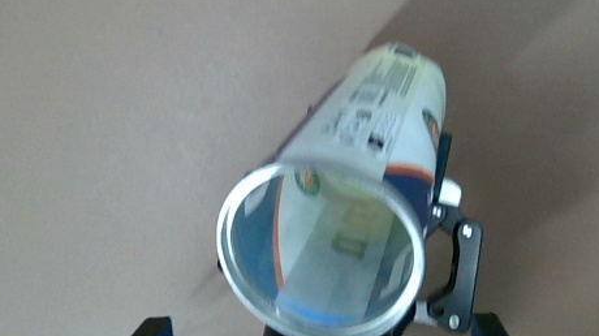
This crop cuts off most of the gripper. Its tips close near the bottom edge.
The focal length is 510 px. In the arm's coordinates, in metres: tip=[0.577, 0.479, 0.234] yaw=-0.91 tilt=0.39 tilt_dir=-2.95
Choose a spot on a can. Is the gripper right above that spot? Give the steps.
Can: pixel (311, 268)
Where the gripper would land: (395, 84)
Error right in the image ≈ -0.016 m
Error up in the image ≈ -0.018 m
Image right, in the arm's axes = (cos(yaw), sin(yaw)) = (cos(-0.91), sin(-0.91)) = (0.614, -0.790)
Image up, in the arm's axes = (-sin(yaw), cos(yaw)) = (0.790, 0.614)
Move = error right × image right + error up × image up = -0.016 × (0.614, -0.790) + (-0.018) × (0.790, 0.614) = (-0.024, 0.002) m
New position = tip + move = (0.577, 0.479) + (-0.024, 0.002) = (0.553, 0.481) m
Length of the move = √((-0.024)² + 0.002²) = 0.024 m
Lined up (within 0.02 m)? 0.024 ≥ 0.02, so no
